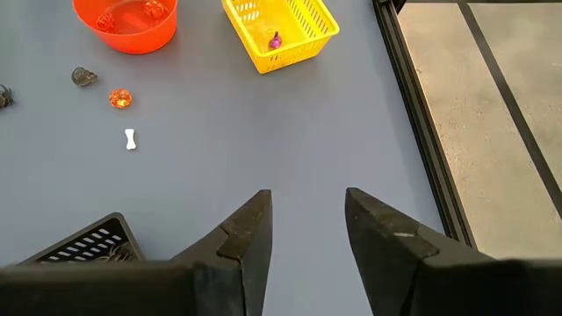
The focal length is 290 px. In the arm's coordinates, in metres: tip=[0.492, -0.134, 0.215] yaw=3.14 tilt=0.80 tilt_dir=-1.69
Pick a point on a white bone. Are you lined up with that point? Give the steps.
White bone: at (129, 132)
Going straight down, the gripper lands at: (266, 258)
Error right in the picture ≈ -0.160 m
Error up in the picture ≈ 0.134 m
Picture right, in the arm's axes = (cos(yaw), sin(yaw)) = (cos(3.14), sin(3.14)) = (-1.000, 0.002)
Picture up, in the arm's axes = (-sin(yaw), cos(yaw)) = (-0.002, -1.000)
Move = error right · picture right + error up · picture up = -0.160 · (-1.000, 0.002) + 0.134 · (-0.002, -1.000) = (0.160, -0.134) m
Target = tip + move = (0.492, -0.134) + (0.160, -0.134) = (0.652, -0.268) m
Length of the move = √(0.160² + (-0.134)²) = 0.209 m
Lined up (within 0.02 m)? 0.209 ≥ 0.02, so no
